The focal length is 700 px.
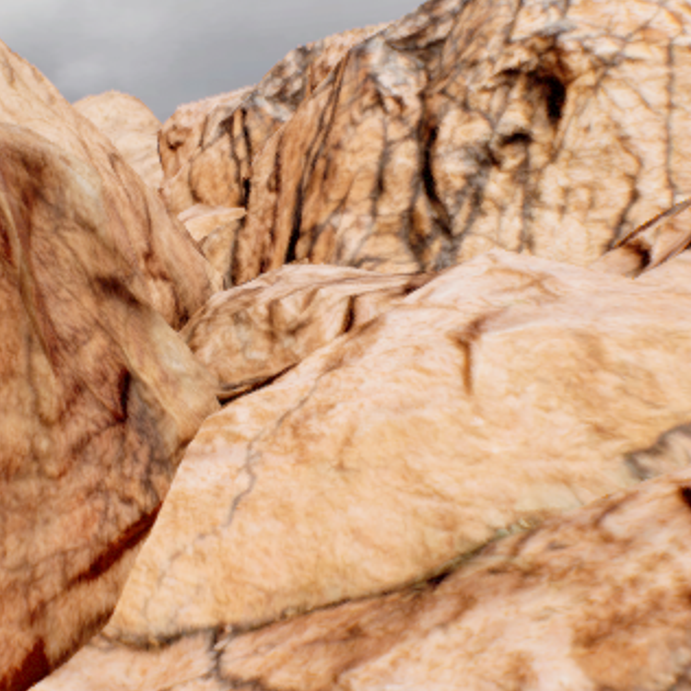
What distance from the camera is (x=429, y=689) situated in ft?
18.2

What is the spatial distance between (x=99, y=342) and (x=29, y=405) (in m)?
2.05

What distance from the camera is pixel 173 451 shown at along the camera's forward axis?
915 centimetres

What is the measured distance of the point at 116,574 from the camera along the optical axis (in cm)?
800

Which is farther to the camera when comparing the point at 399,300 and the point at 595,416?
the point at 399,300

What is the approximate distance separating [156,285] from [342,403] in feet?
19.4

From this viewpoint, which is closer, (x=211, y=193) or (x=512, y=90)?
(x=512, y=90)

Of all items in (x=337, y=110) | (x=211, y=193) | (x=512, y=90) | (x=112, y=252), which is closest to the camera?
(x=112, y=252)

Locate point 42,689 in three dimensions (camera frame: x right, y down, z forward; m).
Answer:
(-3.18, 3.56, 7.13)

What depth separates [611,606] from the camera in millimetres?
5662

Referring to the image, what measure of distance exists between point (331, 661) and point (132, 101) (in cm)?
5994

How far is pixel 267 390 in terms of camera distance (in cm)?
1010

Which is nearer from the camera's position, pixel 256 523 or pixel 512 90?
pixel 256 523

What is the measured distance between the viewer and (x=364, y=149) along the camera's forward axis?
23.3 m

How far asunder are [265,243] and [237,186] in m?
11.0

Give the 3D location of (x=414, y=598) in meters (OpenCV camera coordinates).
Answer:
(0.57, 2.35, 7.05)

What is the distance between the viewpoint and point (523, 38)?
2106 cm

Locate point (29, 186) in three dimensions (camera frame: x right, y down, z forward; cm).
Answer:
(-422, -212, 860)

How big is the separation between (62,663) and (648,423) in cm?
683

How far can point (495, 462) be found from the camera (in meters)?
8.27

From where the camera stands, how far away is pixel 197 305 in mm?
15450

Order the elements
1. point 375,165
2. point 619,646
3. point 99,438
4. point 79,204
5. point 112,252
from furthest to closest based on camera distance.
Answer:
point 375,165, point 112,252, point 79,204, point 99,438, point 619,646

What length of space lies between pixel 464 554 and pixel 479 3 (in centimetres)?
2176
